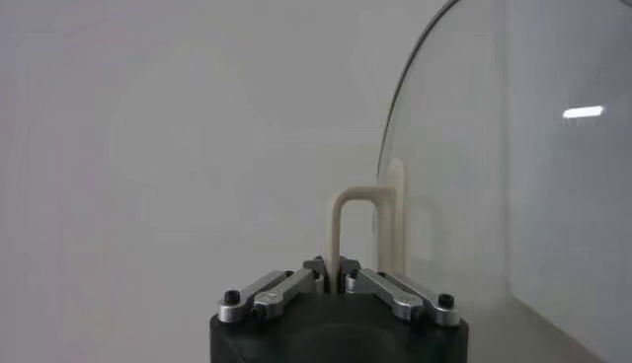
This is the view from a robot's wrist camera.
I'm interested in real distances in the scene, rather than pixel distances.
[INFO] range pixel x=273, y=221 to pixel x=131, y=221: 252 mm
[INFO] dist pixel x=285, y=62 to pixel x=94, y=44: 341 mm
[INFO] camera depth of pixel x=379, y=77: 524 mm
